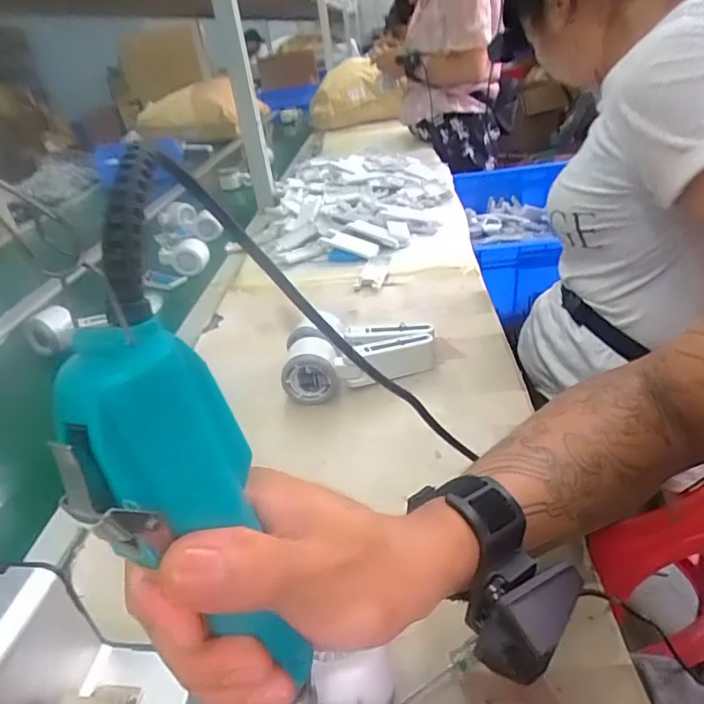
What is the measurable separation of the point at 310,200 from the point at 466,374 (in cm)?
61.8

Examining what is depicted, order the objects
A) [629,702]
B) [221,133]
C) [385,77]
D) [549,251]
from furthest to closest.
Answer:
1. [221,133]
2. [385,77]
3. [549,251]
4. [629,702]

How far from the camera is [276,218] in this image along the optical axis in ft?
3.352

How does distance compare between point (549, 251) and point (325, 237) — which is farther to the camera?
point (549, 251)

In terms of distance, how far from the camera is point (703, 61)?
45.9 centimetres

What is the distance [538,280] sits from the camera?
1.041 metres

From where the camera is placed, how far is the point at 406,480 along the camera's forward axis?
45.7 centimetres

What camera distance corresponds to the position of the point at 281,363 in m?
0.631

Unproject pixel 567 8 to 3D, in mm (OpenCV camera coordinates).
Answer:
(243, -388, 590)

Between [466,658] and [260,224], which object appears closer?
[466,658]

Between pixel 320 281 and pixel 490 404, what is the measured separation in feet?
1.279

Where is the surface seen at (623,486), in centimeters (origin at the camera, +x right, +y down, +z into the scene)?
(16.5, 8.2, 31.8)

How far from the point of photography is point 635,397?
338 millimetres

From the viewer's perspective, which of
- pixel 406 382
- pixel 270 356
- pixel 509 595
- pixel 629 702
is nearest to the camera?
pixel 509 595

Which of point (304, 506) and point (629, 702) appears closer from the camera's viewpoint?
point (304, 506)

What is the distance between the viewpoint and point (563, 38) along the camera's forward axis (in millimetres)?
609

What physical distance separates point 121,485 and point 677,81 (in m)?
0.556

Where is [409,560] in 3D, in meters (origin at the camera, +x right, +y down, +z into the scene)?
(0.024, 0.087, 0.218)

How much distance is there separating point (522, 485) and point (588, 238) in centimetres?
43.8

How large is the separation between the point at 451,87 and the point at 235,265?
89.8 cm

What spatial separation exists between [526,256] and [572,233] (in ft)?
1.221

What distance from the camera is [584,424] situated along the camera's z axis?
1.068ft

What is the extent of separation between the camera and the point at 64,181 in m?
1.642
